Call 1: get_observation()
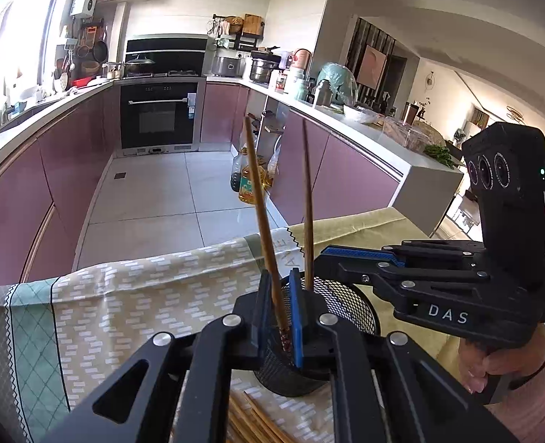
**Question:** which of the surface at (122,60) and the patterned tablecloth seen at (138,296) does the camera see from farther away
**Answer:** the surface at (122,60)

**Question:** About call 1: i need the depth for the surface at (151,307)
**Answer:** roughly 0.21 meters

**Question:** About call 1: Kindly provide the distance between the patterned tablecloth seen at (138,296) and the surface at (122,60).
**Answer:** roughly 2.68 meters

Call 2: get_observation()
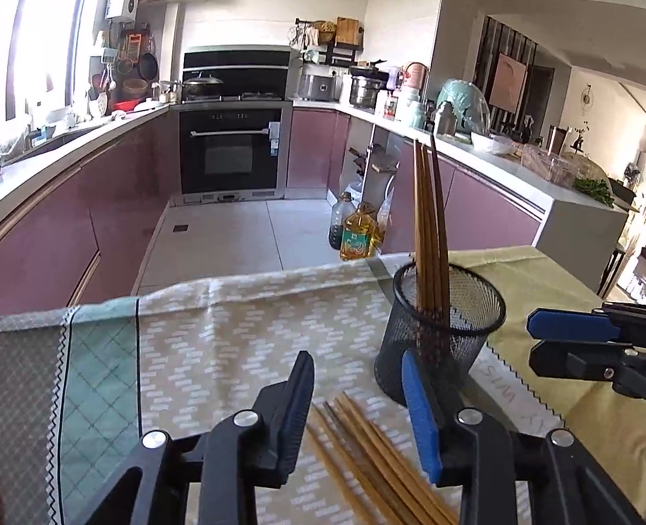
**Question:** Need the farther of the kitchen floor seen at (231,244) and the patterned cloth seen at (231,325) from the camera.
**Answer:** the kitchen floor

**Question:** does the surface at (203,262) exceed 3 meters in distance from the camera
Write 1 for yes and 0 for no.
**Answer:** 0

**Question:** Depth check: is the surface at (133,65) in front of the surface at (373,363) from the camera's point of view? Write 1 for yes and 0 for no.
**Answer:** 0

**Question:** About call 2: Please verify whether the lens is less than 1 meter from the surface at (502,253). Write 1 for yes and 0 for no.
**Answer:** 1

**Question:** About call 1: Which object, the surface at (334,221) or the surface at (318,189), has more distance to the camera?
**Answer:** the surface at (318,189)

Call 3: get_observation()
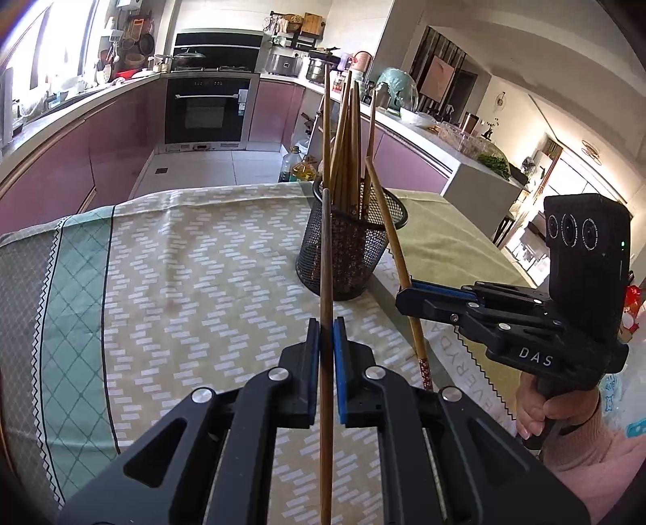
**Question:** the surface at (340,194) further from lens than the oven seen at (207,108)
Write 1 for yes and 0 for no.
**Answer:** 0

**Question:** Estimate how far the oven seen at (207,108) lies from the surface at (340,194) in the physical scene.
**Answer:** roughly 2.26 meters

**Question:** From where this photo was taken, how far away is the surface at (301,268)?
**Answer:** roughly 0.26 meters

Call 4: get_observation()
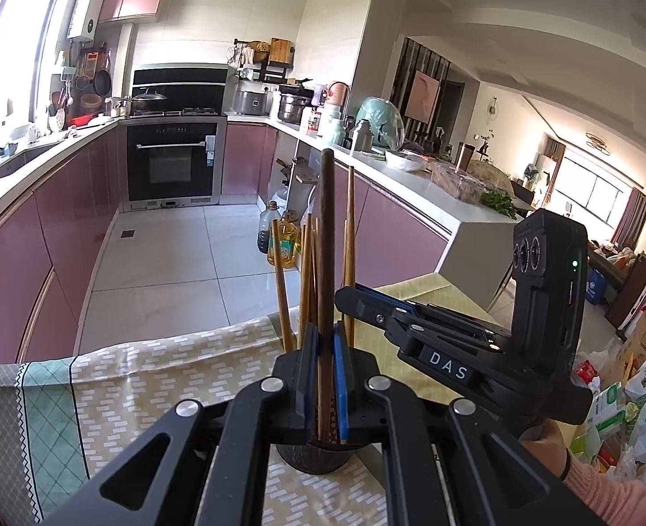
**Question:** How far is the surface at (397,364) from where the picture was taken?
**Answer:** roughly 0.35 meters

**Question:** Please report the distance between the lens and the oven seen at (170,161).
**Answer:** roughly 1.88 meters

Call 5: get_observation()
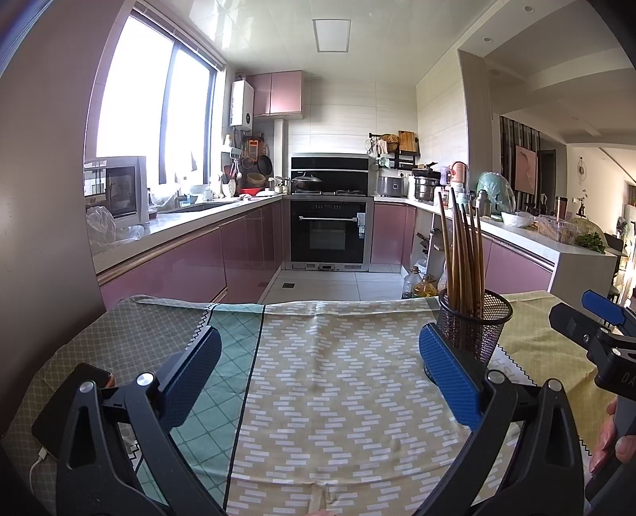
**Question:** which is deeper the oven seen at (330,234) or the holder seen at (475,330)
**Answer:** the oven

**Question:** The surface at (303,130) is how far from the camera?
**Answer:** roughly 2.69 meters

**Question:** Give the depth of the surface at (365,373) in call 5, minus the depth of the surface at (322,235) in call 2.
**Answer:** -1.80 meters

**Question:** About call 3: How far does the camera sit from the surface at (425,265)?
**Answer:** roughly 0.34 meters

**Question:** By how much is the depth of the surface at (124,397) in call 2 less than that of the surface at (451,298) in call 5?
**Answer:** 0.04 meters

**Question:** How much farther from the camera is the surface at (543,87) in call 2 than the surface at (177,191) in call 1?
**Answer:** 1.46 meters

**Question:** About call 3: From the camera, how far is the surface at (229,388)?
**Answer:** roughly 0.16 meters

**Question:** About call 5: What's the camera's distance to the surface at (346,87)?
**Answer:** roughly 2.48 meters

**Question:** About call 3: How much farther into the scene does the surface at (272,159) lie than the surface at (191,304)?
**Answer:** roughly 2.01 meters

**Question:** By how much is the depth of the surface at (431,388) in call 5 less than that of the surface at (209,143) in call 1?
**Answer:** 2.03 meters

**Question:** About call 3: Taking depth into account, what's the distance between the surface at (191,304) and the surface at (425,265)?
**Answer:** roughly 0.30 meters

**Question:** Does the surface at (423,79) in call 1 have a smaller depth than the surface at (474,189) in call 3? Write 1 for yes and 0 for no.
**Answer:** 0

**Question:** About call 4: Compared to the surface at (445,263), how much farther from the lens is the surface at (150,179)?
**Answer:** roughly 1.12 meters

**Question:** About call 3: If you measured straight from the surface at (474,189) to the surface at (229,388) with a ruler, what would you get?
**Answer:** roughly 0.94 meters

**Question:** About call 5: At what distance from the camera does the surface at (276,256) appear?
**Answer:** roughly 2.36 meters

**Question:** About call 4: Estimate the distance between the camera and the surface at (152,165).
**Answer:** roughly 1.81 meters

